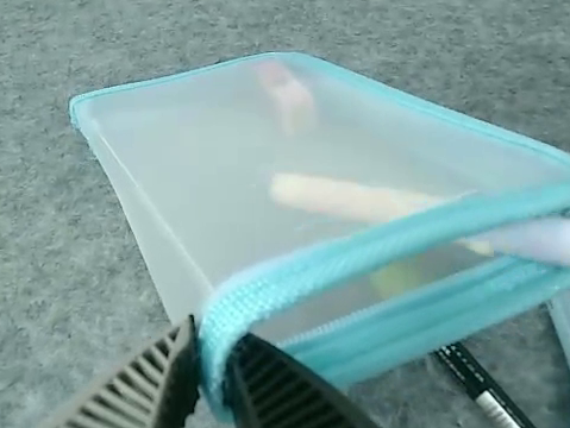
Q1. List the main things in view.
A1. zippered pouch, items inside it, black pen, gripper jaws, grey surface

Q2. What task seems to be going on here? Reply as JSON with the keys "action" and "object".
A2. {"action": "gripping the edge, perhaps to hold it open", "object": "zippered pouch"}

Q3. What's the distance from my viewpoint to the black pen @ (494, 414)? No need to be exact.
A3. 0.19 m, roughly.

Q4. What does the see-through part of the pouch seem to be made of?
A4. It seems to be made of translucent plastic or a fine mesh.

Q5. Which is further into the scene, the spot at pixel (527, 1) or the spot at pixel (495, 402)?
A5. The spot at pixel (527, 1), by depth.

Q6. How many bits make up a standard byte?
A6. Eight bits

